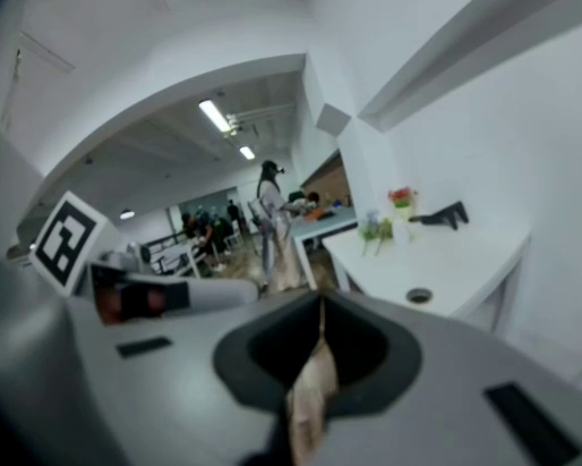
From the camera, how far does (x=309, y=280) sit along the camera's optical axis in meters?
1.587

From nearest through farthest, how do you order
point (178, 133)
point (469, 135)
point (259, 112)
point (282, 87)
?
point (469, 135), point (282, 87), point (259, 112), point (178, 133)

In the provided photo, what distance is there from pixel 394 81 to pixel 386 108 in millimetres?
302

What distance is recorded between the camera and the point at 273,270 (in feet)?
6.803

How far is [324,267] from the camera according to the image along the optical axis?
7.562 feet

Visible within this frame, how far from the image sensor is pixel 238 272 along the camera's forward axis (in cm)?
310.3

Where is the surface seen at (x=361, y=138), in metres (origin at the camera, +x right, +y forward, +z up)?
(0.442, 0.920, 0.600)

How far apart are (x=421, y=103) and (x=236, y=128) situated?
3774mm

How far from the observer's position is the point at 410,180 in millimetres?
813

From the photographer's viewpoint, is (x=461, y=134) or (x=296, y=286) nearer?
(x=461, y=134)

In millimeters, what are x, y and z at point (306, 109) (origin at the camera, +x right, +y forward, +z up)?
(174, 2152, 1843)

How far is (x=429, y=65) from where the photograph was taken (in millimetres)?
354

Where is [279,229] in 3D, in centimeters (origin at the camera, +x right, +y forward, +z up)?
(-13.1, 187.7, 3.6)

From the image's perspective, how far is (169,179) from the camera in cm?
541.7

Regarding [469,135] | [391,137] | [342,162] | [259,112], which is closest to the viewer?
[469,135]

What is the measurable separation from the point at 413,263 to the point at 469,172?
460mm

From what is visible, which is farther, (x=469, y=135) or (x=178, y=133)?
(x=178, y=133)

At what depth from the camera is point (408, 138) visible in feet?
2.310

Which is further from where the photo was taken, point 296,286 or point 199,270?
point 199,270

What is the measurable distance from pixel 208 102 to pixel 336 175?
232.2 centimetres

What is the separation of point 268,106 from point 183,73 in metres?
2.695

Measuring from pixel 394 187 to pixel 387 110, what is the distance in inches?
19.97

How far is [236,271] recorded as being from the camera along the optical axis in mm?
3213
